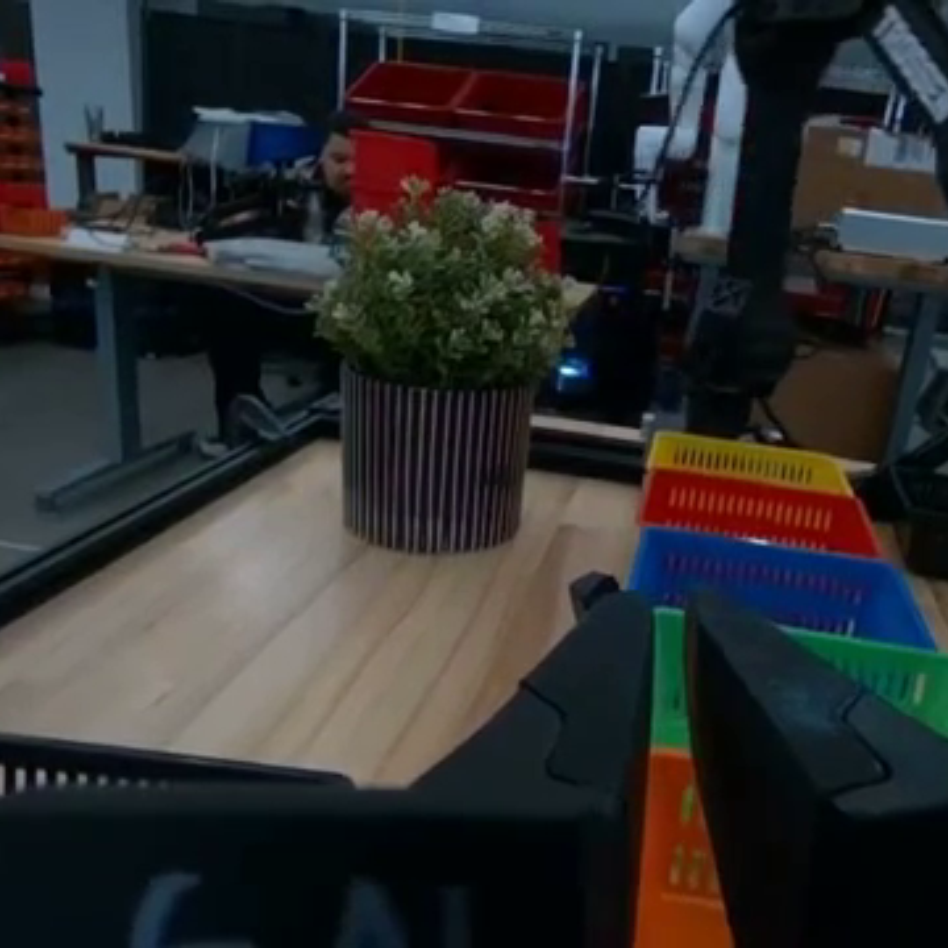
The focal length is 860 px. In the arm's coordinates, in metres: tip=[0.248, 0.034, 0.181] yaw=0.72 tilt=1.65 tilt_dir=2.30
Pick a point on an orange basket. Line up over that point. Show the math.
Orange basket: pixel (664, 857)
Spot straight below the gripper: below the image
Offset right in the image ≈ 0.032 m
Offset up in the image ≈ 0.166 m
Image right, in the arm's axes = (cos(yaw), sin(yaw)) = (cos(0.72), sin(0.72)) = (0.752, 0.659)
Image up, in the arm's axes = (-sin(yaw), cos(yaw)) = (-0.659, 0.752)
Move = offset right × image right + offset up × image up = 0.032 × (0.752, 0.659) + 0.166 × (-0.659, 0.752) = (-0.085, 0.146) m
Target = tip + move = (0.248, 0.034) + (-0.085, 0.146) = (0.163, 0.180) m
Length of the move = √((-0.085)² + 0.146²) = 0.169 m
Lined up before the move (within 0.02 m)? 0.169 ≥ 0.02, so no
